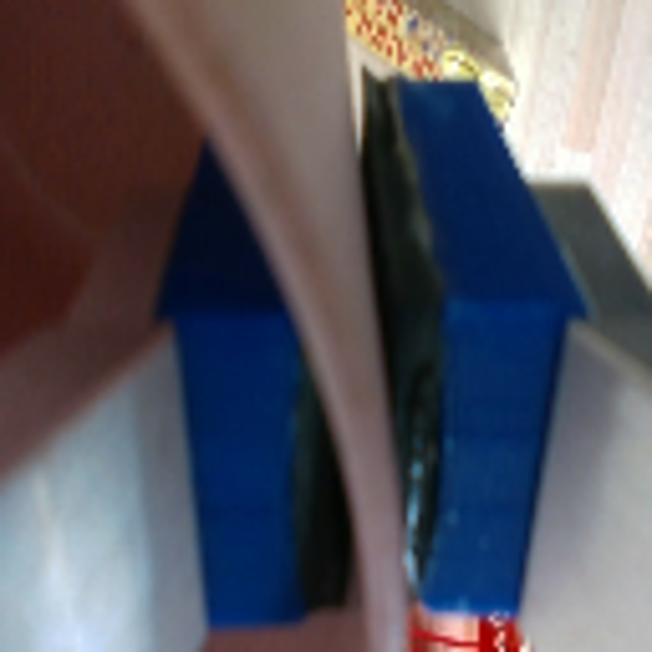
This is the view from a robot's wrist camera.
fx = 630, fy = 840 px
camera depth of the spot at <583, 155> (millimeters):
444
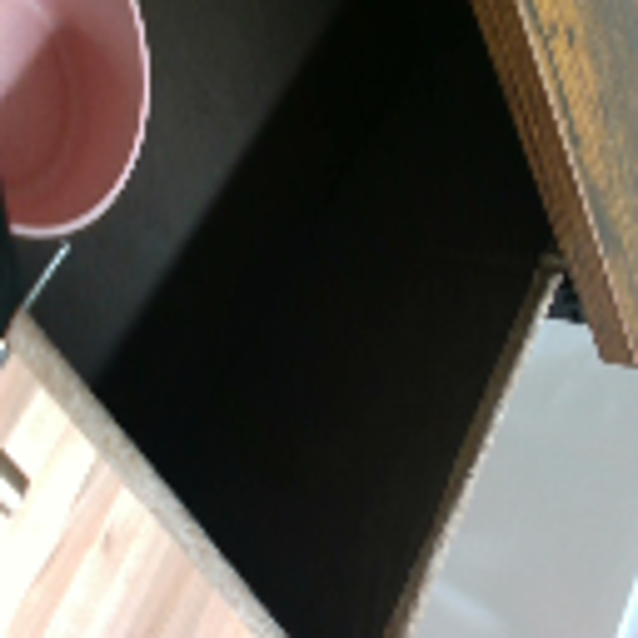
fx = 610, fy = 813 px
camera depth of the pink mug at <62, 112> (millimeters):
288
